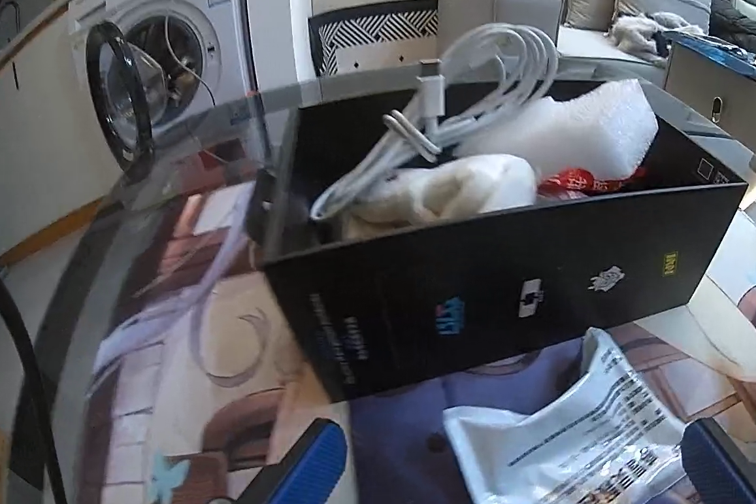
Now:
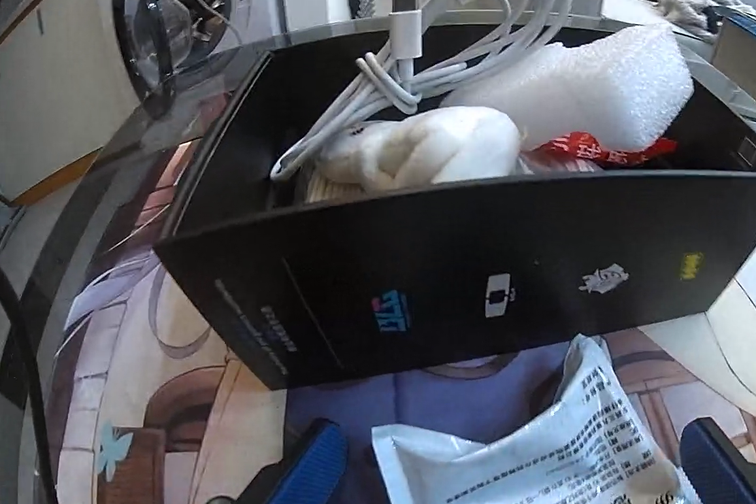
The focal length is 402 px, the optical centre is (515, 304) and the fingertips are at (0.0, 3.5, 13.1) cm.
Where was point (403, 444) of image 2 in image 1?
[469, 421]
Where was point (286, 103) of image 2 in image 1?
[312, 156]
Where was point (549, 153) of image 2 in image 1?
[547, 187]
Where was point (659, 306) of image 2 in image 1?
[649, 301]
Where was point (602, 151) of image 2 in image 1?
[588, 183]
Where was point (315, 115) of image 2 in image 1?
[348, 166]
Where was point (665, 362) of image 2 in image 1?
[660, 345]
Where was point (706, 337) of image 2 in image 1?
[690, 323]
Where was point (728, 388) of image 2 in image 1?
[714, 361]
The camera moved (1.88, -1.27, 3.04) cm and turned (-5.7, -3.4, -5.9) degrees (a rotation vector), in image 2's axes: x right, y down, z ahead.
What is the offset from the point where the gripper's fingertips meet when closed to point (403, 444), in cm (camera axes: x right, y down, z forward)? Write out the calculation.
In image 1: (469, 421)
Lens distortion: small
Without the rotation = (469, 421) rotated by (5.7, 3.4, 5.9) degrees = (484, 374)
Parallax in x = 484 - 403 = 81 px
Pixels from centre = 484 - 515 = -31 px
Depth = (focal length × move right - pixels from centre × move ahead) / parallax = (402 × 1.88 - (-31) × 3.04) / 81 = (755.76 - (-94.24)) / 81 = 850 / 81 = 10.5 cm
Right of the camera ≈ -3.1 cm
Down from the camera ≈ 3.9 cm
Offset = (right, down, depth) - fingertips = (-3.1, 3.9, 10.5) - (0.0, 3.5, 13.1) = (-3.1, 0.4, -2.6) cm
Would closing now pinch that exact spot? maybe
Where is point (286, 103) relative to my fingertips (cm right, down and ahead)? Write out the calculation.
In image 1: (312, 156)
Lens distortion: too large to triangulate
Estimated depth ≈ 13.9 cm
Right of the camera ≈ -10.0 cm
Down from the camera ≈ -8.8 cm
Offset = (right, down, depth) - fingertips = (-10.0, -8.8, 13.9) - (0.0, 3.5, 13.1) = (-10.0, -12.3, 0.8) cm
Would closing now pinch that exact spot? no
